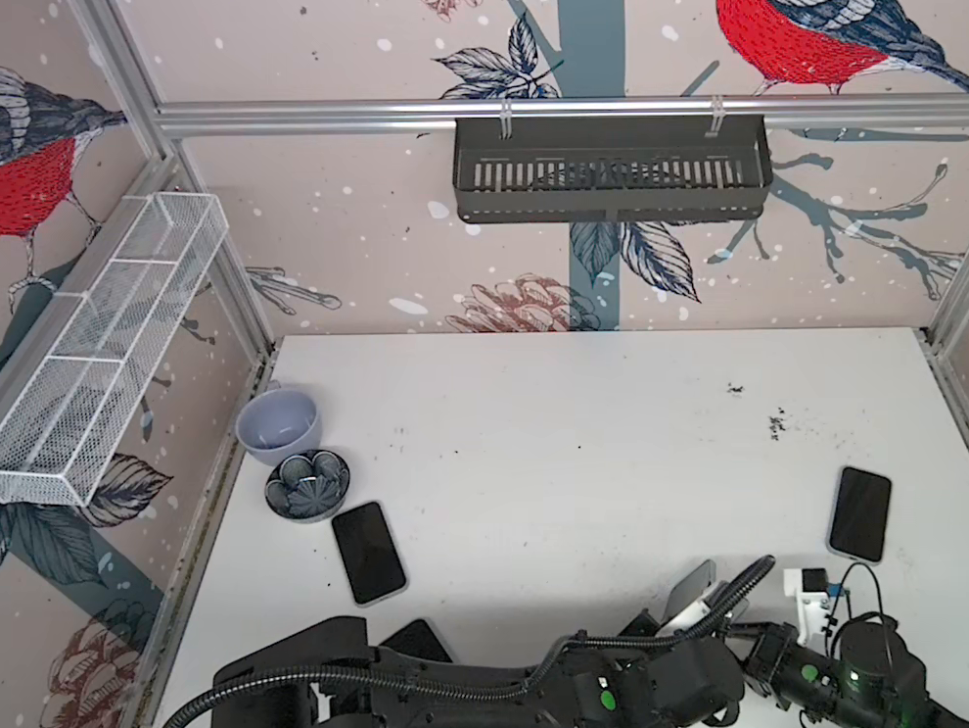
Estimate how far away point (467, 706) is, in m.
0.49
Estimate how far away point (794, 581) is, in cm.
79.2
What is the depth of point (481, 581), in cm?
95.8
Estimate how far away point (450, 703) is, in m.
0.48
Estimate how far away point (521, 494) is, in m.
1.04
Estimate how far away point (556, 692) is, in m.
0.55
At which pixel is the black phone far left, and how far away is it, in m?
(375, 569), 0.958 m
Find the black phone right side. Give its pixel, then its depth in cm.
(871, 492), 105.2 cm
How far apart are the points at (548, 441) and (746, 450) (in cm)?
30.6
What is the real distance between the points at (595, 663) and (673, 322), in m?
0.79
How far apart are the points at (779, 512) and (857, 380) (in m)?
0.33
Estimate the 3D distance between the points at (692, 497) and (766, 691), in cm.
34.9
